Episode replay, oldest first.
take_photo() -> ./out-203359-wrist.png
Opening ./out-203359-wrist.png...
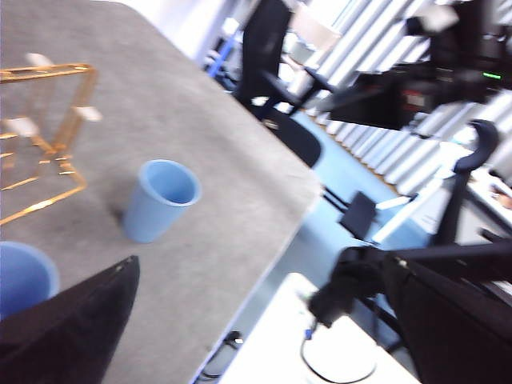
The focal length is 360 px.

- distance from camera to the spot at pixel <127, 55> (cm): 86
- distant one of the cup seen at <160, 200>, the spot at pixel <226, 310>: spot at pixel <226, 310>
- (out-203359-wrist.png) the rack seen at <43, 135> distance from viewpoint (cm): 56
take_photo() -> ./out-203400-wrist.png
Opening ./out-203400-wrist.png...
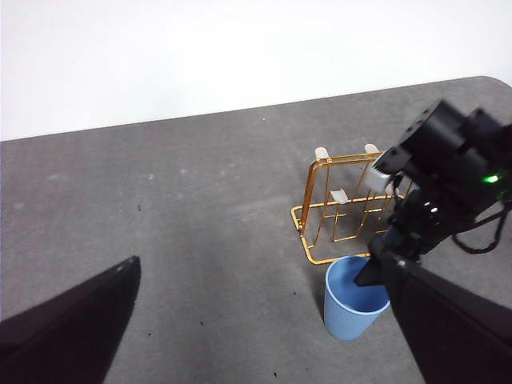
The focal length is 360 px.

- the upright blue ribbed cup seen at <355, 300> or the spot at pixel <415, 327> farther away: upright blue ribbed cup seen at <355, 300>
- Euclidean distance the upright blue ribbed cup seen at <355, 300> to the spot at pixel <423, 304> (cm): 45
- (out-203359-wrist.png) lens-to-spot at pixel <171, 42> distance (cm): 104
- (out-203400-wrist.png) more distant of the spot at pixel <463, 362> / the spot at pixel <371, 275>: spot at pixel <371, 275>
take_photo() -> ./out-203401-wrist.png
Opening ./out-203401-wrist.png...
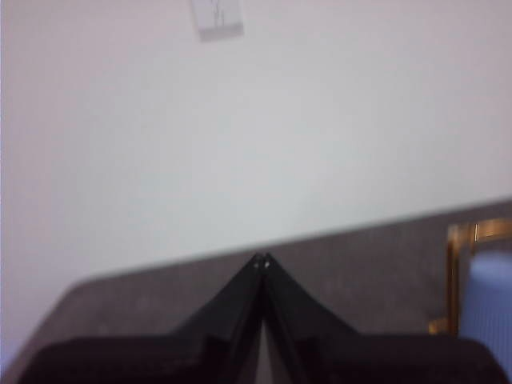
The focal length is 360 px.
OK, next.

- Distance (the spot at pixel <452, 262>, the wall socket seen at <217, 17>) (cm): 57
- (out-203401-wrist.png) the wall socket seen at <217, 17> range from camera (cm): 67
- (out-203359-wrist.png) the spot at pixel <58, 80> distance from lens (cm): 66
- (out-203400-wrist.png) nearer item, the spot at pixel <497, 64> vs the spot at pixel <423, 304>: spot at pixel <423, 304>
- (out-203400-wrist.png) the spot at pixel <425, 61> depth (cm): 95
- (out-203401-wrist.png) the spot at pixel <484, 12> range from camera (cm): 70
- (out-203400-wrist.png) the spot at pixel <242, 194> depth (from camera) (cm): 71
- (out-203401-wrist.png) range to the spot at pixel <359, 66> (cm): 72
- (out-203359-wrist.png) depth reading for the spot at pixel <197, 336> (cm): 49
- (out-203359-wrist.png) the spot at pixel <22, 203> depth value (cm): 47
